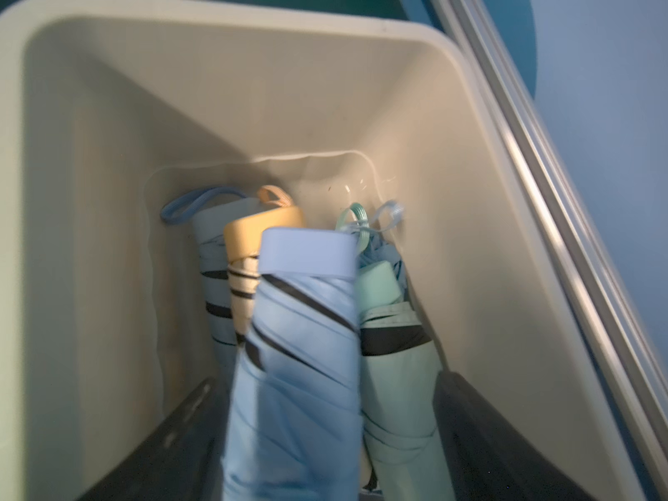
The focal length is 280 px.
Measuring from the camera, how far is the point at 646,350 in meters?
0.255

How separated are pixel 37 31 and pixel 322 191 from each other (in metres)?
0.187

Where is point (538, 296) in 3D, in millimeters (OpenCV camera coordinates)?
(117, 24, 166)

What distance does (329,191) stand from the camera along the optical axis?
255 mm

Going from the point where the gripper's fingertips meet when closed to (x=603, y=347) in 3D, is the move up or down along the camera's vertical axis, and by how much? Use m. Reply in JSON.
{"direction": "down", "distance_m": 0.033}

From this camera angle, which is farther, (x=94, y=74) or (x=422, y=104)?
(x=422, y=104)

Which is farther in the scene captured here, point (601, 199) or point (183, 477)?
point (601, 199)

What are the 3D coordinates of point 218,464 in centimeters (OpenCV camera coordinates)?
(-3.8, 6.6, 9.5)

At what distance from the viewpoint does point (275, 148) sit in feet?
0.630

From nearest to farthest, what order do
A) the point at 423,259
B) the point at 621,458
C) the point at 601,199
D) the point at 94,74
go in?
the point at 94,74, the point at 621,458, the point at 423,259, the point at 601,199

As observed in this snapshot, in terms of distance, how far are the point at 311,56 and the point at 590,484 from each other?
254 millimetres

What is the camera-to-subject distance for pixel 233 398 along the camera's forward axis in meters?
0.097

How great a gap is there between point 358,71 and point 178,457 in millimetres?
176

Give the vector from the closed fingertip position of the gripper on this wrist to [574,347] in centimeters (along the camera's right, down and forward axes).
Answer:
(13.1, 0.2, 6.0)

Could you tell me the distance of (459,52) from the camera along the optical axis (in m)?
0.166

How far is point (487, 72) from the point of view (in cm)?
28.8

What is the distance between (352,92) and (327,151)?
52 mm

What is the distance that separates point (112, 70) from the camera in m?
0.114

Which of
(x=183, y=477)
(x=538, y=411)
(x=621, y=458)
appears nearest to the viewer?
(x=183, y=477)

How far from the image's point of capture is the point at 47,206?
91 millimetres

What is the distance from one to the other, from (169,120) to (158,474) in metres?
0.146

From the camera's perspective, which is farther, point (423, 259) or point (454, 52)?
point (423, 259)

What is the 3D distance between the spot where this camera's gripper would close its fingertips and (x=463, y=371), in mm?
163

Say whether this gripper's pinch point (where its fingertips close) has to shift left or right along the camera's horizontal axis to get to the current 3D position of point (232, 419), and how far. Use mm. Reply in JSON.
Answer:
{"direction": "left", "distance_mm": 32}

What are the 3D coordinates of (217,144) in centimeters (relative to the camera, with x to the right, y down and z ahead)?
(-7.3, -6.2, 17.1)

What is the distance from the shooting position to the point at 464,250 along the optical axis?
19.8 cm

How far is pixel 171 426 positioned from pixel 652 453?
0.368 meters
